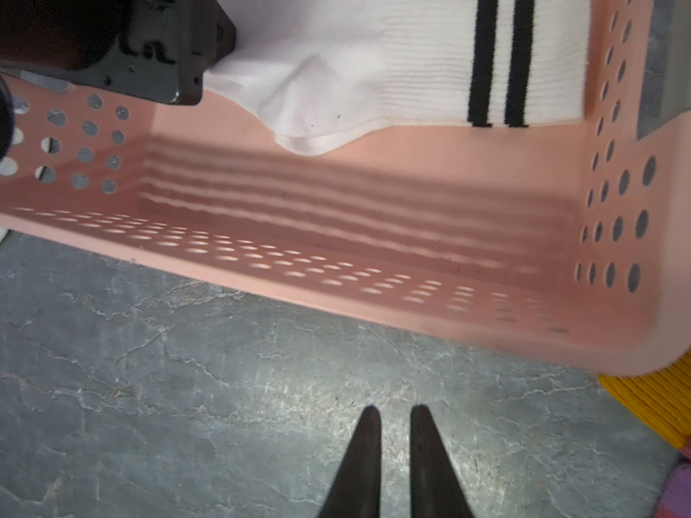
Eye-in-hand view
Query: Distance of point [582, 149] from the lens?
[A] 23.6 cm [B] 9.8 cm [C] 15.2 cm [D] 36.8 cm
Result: [C]
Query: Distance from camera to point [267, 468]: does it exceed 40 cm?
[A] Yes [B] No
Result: [B]
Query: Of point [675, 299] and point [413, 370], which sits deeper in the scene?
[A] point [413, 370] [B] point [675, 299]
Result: [A]
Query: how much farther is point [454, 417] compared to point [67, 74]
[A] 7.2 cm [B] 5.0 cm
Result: [B]
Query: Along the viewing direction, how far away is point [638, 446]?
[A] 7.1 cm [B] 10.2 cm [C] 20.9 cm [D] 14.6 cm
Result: [D]
